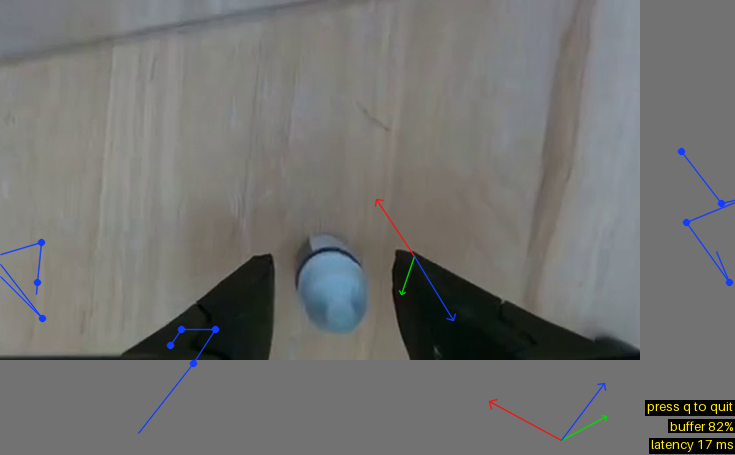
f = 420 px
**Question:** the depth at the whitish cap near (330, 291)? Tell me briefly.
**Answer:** Roughly 9.8 centimeters.

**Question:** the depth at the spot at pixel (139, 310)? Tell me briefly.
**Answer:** About 13.0 centimeters.

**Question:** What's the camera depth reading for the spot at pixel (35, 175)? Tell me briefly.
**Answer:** 12.6 centimeters or so.

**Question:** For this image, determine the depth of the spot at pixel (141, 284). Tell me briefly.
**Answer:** Close to 12.9 centimeters.

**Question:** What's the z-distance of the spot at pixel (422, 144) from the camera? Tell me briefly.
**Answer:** Its depth is about 13.4 centimeters.

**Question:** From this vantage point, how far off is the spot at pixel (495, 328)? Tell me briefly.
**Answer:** It's 6.6 centimeters away.

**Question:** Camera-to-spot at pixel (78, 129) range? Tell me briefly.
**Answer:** 12.6 centimeters or so.

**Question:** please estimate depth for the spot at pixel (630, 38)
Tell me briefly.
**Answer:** It's about 13.7 centimeters away.

